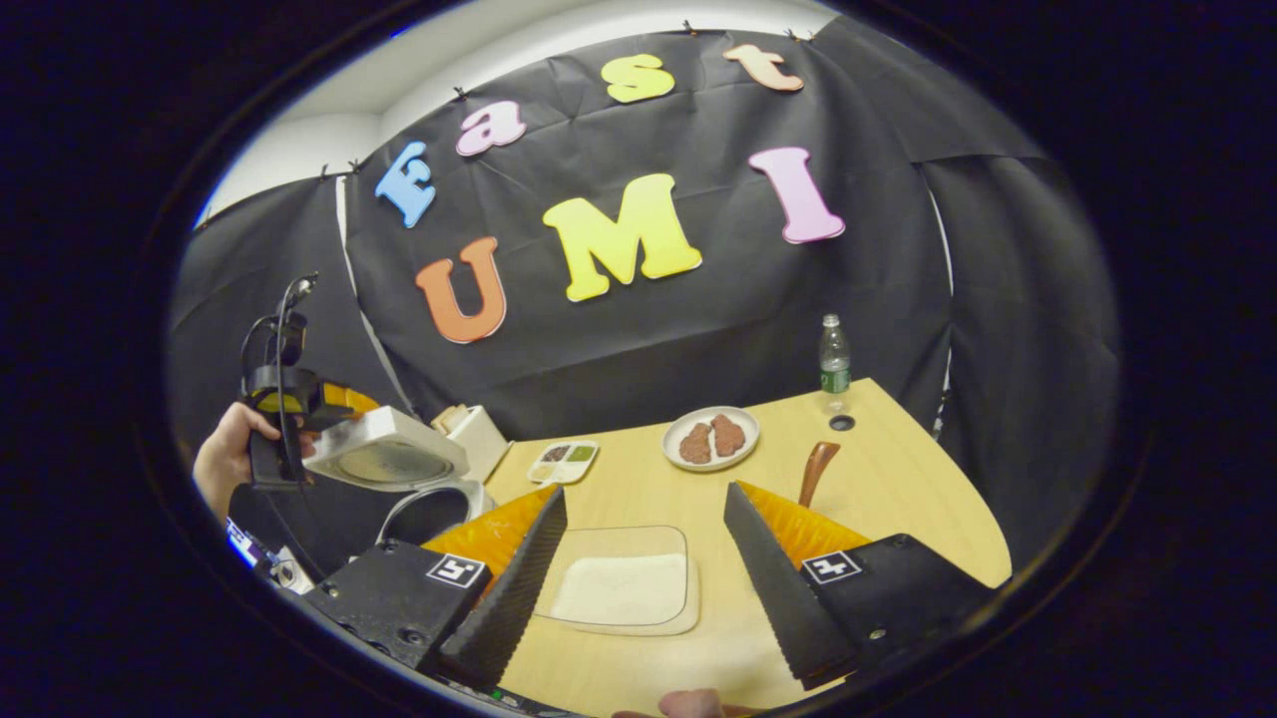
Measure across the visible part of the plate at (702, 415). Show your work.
Actual size ≈ 19.8 cm
Edge pixels: (662, 448), (758, 429)
Size in pixels = √((758 - 662)² + (448 - 429)²) = 98 px
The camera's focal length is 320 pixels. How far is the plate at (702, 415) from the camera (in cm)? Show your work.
Distance = focal length · actual size / size in pixels = 320 · 19.8 / 98 = 64.7 cm
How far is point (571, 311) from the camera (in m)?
0.82
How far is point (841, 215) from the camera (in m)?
0.62
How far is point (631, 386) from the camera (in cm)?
84.1
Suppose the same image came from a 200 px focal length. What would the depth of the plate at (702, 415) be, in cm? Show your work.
Distance = focal length · actual size / size in pixels = 200 · 19.8 / 98 = 40.4 cm
